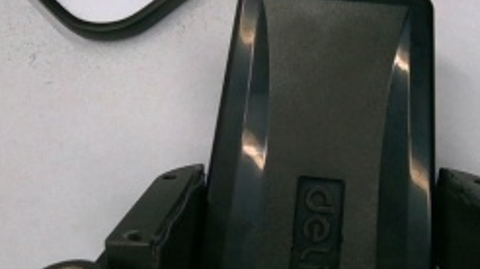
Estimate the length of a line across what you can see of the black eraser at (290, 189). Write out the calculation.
True span ≈ 4.3 cm
Edges: (207, 189), (430, 189)
Apparent span = 430 − 207 = 223 px
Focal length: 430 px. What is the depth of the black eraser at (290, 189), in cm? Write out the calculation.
Depth = focal length × true span ÷ apparent span = 430 × 4.3 ÷ 223 = 8.3 cm
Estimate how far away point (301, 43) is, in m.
0.088
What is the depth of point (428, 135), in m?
0.083
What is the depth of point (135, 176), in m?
0.118
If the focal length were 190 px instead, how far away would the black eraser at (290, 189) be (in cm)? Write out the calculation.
Depth = focal length × true span ÷ apparent span = 190 × 4.3 ÷ 223 = 3.7 cm
